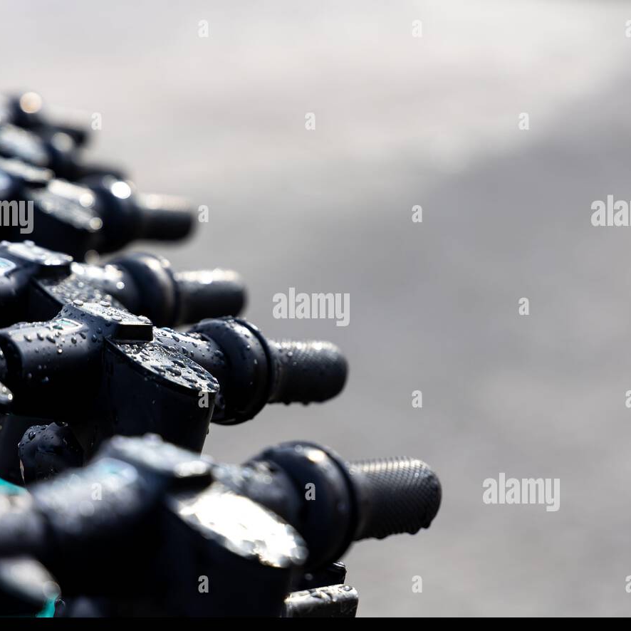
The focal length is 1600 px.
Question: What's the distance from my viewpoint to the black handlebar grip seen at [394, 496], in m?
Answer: ~0.794 m

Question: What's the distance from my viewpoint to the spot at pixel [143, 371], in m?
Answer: ~0.810 m

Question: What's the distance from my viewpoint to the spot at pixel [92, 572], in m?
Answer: ~0.655 m

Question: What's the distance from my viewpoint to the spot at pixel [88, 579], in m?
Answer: ~0.655 m

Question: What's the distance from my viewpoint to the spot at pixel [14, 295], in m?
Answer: ~0.950 m

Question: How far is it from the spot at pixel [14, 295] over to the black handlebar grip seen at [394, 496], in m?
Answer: ~0.287 m

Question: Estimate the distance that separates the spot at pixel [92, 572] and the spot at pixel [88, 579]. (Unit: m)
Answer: ~0.003 m

